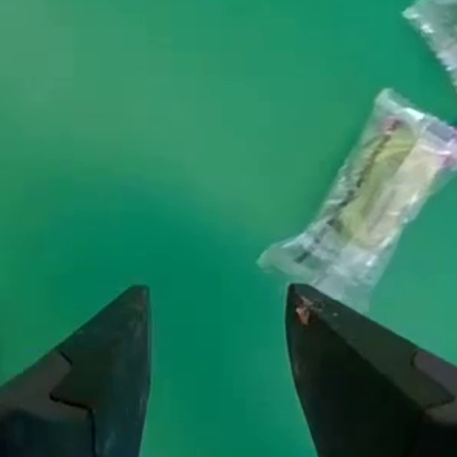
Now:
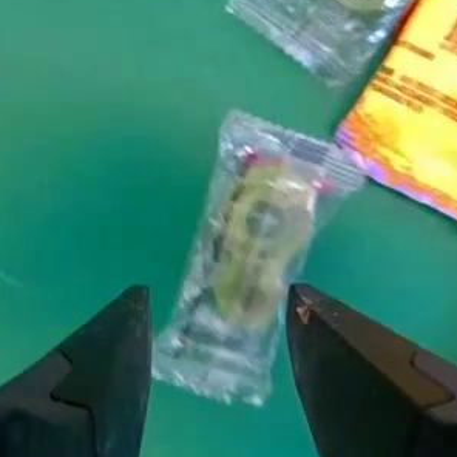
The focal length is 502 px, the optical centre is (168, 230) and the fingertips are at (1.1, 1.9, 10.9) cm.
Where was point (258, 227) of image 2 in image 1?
[393, 172]
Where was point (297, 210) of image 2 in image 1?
[425, 167]
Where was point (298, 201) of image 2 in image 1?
[427, 160]
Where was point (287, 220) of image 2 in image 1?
[416, 173]
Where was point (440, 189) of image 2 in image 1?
out of view
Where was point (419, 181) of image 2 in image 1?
out of view
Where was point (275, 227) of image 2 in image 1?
[405, 176]
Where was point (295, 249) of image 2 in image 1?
[415, 197]
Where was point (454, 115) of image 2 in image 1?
out of view
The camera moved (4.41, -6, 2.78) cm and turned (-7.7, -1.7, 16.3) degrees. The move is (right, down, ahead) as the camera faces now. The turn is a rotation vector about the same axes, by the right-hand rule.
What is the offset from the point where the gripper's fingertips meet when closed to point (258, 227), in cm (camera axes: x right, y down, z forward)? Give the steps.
In image 1: (393, 172)
Lens distortion: small
Corrected for the turn = (393, 172) rotated by (7.7, 1.7, -16.3) degrees = (382, 35)
Shift in y = 35 − 227 = -192 px
Pixels from centre = 35 − 230 = -195 px
Depth = (focal length × move down − pixels from centre × move ahead) / shift = (502 × (-6) − (-195) × 2.78) / (-192) = (-3012 − (-542.1)) / (-192) = -2469.9 / (-192) = 12.9 cm
Right of the camera = (x − centre x) × depth / focal length = (258 − 168) × 12.9 / 502 = 2.3 cm
Down from the camera = (y − centre y) × depth / focal length = (227 − 230) × 12.9 / 502 = -0.1 cm
From the fingertips = (right, down, depth) − fingertips = (2.3, -0.1, 12.9) − (1.1, 1.9, 10.9) = (1.2, -2.0, 2.0) cm
Between the fingers? no
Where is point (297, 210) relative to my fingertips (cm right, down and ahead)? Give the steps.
In image 1: (425, 167)
Lens distortion: small
Corrected for the turn = (425, 167) rotated by (7.7, 1.7, -16.3) degrees = (414, 20)
Shift in y = 20 − 210 = -190 px
Pixels from centre = 20 − 230 = -210 px
Depth = (focal length × move down − pixels from centre × move ahead) / shift = (502 × (-6) − (-210) × 2.78) / (-190) = (-3012 − (-583.8)) / (-190) = -2428.2 / (-190) = 12.8 cm
Right of the camera = (x − centre x) × depth / focal length = (297 − 168) × 12.8 / 502 = 3.3 cm
Down from the camera = (y − centre y) × depth / focal length = (210 − 230) × 12.8 / 502 = -0.5 cm
From the fingertips = (right, down, depth) − fingertips = (3.3, -0.5, 12.8) − (1.1, 1.9, 10.9) = (2.2, -2.4, 1.9) cm
Between the fingers? no
